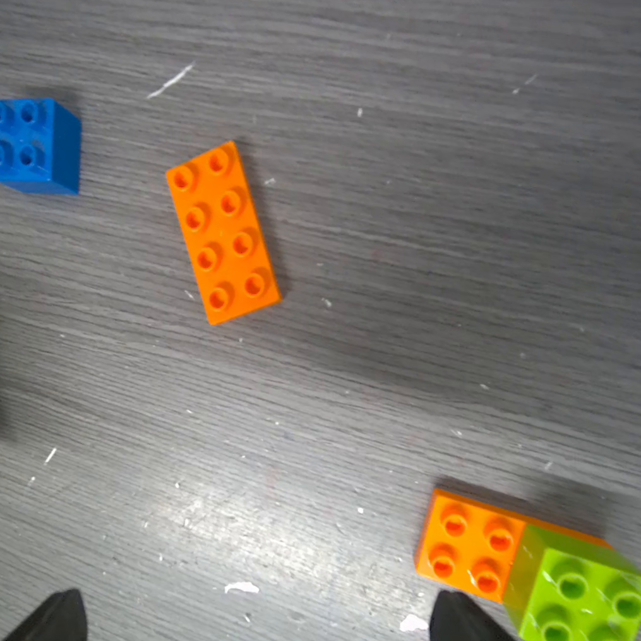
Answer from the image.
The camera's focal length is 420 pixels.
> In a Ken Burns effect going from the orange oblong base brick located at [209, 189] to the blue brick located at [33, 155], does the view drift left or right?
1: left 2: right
1: left
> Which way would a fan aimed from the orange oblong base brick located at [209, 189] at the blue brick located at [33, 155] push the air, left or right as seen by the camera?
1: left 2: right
1: left
